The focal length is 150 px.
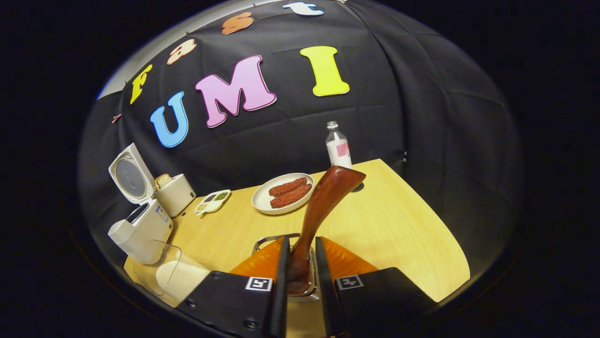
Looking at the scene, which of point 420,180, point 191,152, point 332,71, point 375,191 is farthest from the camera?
point 191,152

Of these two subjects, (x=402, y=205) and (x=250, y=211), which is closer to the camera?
(x=402, y=205)

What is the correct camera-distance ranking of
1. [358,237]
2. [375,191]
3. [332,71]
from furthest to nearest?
[332,71] > [375,191] > [358,237]

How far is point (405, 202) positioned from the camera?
0.263m

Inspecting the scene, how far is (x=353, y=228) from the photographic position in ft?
0.846

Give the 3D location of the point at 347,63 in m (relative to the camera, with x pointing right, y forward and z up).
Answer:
(0.205, 0.465, 0.538)

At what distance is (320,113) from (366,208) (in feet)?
1.477

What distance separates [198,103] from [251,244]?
720mm

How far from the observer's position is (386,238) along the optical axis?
0.677ft

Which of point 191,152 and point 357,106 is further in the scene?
point 191,152

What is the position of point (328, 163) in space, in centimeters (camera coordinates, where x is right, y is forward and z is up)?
(12.5, 65.5, 4.4)

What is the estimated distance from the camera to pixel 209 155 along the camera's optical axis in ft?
2.118

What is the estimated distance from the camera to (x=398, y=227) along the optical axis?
0.215 m

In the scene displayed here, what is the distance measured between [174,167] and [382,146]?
114.5cm

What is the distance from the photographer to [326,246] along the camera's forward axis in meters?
0.116

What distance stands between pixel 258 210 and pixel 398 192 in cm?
36.1

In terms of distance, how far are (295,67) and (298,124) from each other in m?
0.291

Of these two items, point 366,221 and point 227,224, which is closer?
point 366,221

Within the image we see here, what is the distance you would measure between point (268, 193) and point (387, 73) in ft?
2.628

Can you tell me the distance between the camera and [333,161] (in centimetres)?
40.3

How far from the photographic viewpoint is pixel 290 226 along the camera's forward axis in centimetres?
31.7

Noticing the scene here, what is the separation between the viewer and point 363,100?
536 mm

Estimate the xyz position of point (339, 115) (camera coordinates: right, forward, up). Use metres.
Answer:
(0.161, 0.567, 0.265)
